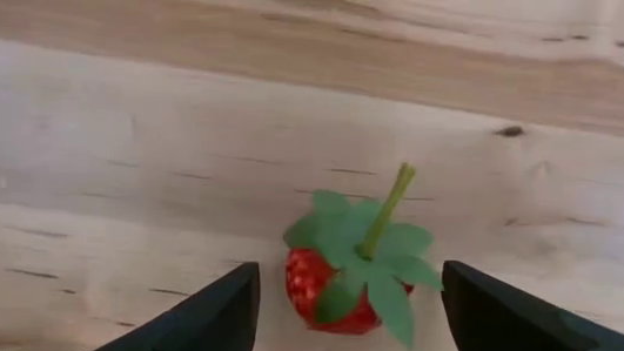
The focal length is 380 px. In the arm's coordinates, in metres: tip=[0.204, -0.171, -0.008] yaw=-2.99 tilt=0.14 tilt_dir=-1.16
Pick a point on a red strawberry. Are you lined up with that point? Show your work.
Red strawberry: at (310, 271)
Where the gripper would land: (357, 276)
Offset right in the image ≈ -0.012 m
Offset up in the image ≈ 0.006 m
Image right, in the arm's axes = (cos(yaw), sin(yaw)) = (cos(-2.99), sin(-2.99)) = (-0.989, -0.151)
Image up, in the arm's axes = (-sin(yaw), cos(yaw)) = (0.151, -0.989)
Move = offset right * image right + offset up * image up = -0.012 * (-0.989, -0.151) + 0.006 * (0.151, -0.989) = (0.013, -0.004) m
Goal = tip + move = (0.204, -0.171) + (0.013, -0.004) = (0.217, -0.175) m
Length of the move = sqrt(0.013^2 + (-0.004)^2) = 0.014 m
Lined up (within 0.02 m)? 0.014 < 0.02, so yes
